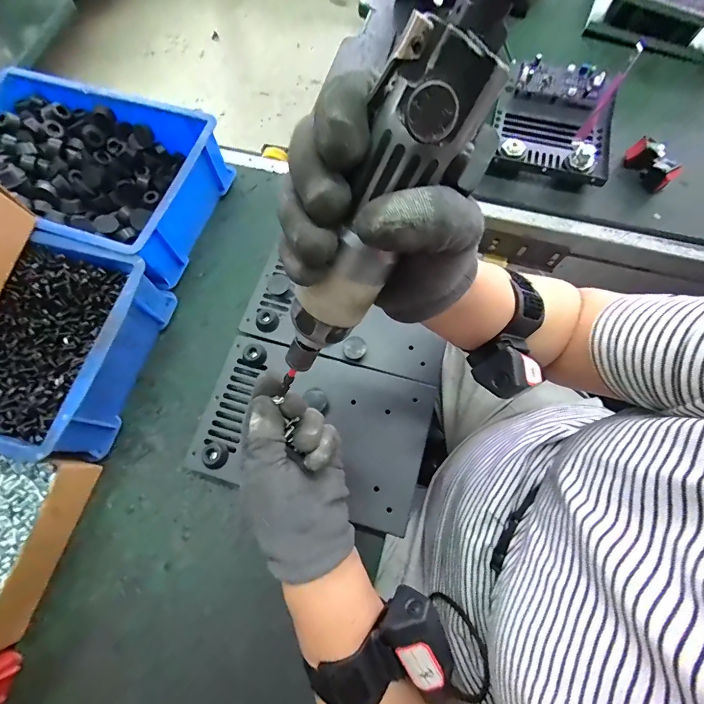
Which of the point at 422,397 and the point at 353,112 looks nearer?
the point at 353,112

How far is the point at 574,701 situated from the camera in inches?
7.44

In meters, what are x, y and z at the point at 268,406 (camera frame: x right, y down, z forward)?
(-0.059, 0.038, 0.254)

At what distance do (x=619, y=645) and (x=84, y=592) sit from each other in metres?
0.425

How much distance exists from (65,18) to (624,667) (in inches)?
47.74

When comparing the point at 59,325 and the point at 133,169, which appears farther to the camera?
the point at 133,169

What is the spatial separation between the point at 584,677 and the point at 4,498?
1.553 feet

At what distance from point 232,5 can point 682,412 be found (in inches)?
42.72

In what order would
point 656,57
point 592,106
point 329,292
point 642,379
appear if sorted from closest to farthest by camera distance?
point 329,292, point 642,379, point 592,106, point 656,57

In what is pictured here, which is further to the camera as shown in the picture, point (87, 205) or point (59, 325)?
point (87, 205)

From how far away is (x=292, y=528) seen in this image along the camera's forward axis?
242 mm

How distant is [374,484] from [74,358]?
0.317 meters

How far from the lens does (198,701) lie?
0.310m

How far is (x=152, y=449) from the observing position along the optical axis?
384mm

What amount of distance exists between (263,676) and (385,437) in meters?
0.233

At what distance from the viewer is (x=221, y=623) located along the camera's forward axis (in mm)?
332

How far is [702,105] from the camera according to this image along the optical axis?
0.502m

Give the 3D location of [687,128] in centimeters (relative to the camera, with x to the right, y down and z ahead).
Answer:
(49.2, -32.8, 53.1)

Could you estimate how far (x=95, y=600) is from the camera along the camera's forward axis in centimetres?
33.7

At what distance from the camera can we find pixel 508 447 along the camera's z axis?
412mm

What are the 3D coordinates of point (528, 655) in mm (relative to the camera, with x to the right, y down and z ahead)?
(109, 187, 224)

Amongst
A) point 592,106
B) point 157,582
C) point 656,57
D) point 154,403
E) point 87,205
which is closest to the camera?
point 157,582

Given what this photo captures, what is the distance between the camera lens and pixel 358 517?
343 millimetres
